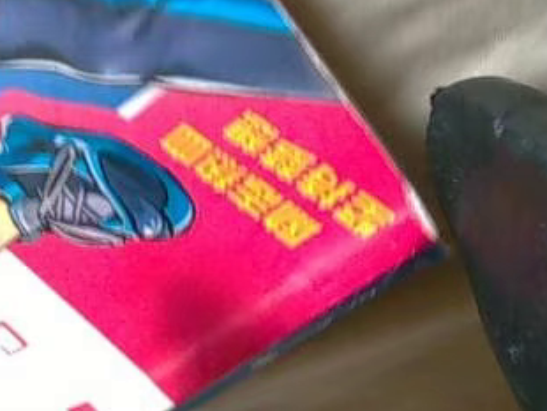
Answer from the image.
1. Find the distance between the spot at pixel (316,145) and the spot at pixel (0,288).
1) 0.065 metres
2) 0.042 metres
1
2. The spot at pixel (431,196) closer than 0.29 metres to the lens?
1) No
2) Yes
2
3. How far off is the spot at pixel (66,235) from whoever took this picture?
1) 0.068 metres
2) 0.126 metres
2
